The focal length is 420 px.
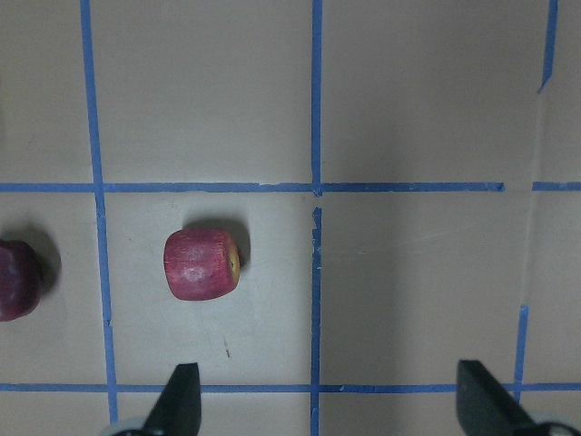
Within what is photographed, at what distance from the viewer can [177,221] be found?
47.0 centimetres

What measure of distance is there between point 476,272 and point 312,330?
0.646ft

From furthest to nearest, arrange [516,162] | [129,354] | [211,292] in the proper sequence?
[129,354] > [516,162] > [211,292]

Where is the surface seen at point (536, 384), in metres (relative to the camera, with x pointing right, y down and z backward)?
(0.290, 0.196, -0.498)

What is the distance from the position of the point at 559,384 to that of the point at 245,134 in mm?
469

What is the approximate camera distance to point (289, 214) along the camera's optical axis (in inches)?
18.40

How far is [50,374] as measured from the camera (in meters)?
0.499

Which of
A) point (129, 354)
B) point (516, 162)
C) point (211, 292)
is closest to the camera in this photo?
point (211, 292)

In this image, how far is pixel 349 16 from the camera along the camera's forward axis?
43.3cm

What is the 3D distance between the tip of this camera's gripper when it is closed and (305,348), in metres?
0.345

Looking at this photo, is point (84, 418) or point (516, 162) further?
point (84, 418)

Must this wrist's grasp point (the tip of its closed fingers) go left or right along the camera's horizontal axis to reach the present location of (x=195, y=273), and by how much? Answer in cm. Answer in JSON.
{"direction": "left", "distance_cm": 10.7}

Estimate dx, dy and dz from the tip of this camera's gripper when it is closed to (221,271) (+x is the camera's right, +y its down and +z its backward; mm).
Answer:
(-82, -7, -253)

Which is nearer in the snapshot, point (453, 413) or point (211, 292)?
point (211, 292)

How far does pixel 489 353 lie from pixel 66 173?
0.522 m

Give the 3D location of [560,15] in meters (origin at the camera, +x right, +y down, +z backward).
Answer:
(0.276, -0.210, -0.431)

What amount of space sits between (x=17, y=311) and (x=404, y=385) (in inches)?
17.08

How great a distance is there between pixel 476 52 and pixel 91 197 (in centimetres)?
44.0

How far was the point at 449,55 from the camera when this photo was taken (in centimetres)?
43.8

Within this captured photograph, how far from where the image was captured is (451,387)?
499 millimetres

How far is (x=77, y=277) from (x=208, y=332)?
6.37 inches

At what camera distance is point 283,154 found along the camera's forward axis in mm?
456

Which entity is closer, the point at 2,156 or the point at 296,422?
the point at 2,156

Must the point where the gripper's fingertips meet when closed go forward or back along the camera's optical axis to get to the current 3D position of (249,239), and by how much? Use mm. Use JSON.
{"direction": "forward", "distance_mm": 312}

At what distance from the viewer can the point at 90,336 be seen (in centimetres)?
49.2

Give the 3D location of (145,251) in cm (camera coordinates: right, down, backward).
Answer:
(-16.6, 3.5, -47.5)

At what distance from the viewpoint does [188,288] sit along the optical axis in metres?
0.412
